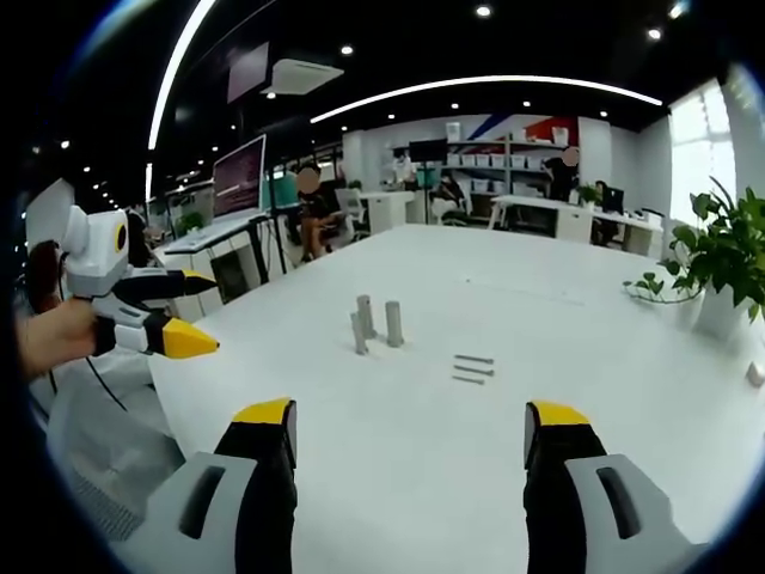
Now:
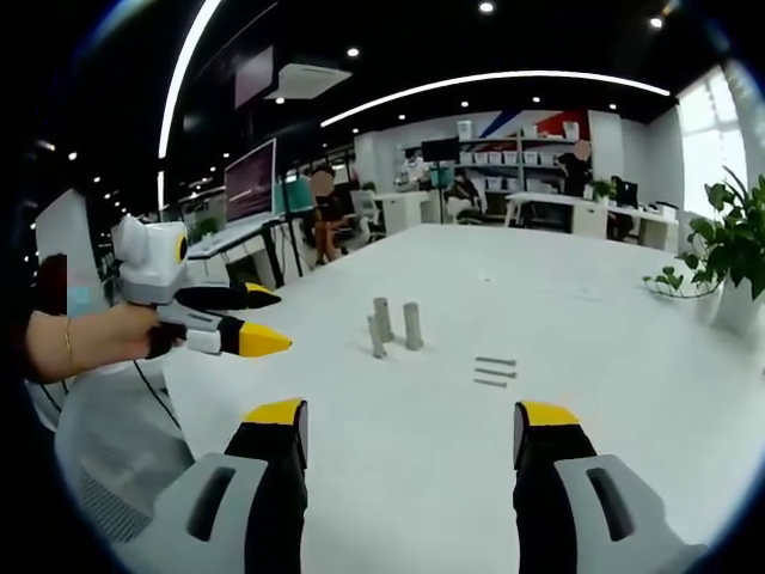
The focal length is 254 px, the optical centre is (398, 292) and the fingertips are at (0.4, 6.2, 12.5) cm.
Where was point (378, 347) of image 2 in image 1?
[360, 344]
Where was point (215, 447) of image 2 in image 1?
[205, 447]
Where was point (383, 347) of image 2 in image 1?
[365, 344]
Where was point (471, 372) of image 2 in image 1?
[450, 369]
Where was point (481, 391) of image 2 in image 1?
[460, 388]
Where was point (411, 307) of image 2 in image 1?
[393, 306]
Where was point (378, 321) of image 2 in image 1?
[361, 318]
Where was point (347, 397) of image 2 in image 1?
[330, 393]
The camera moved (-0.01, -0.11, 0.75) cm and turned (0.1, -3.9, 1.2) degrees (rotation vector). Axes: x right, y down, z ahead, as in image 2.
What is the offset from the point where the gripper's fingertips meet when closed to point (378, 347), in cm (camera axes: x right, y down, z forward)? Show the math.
Same point in image 1: (360, 344)
Lens distortion: small
With the camera's turn undone = (360, 344) rotated by (-0.1, 3.9, -1.2) degrees = (379, 345)
Parallax in y = 345 - 347 = -2 px, too small to triangulate
Depth: about 34.2 cm
Right of the camera: about -2.7 cm
Down from the camera: about 7.6 cm
Offset = (right, down, depth) - fingertips = (-2.7, 7.6, 34.2) - (0.4, 6.2, 12.5) = (-3.1, 1.4, 21.7) cm
Would closing now pinch that exact spot? no
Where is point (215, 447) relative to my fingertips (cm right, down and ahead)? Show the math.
Same point in image 1: (205, 447)
Lens distortion: too large to triangulate
Depth: about 19.2 cm
Right of the camera: about -20.9 cm
Down from the camera: about 17.9 cm
Offset = (right, down, depth) - fingertips = (-20.9, 17.9, 19.2) - (0.4, 6.2, 12.5) = (-21.3, 11.7, 6.7) cm
Would closing now pinch that exact spot? no
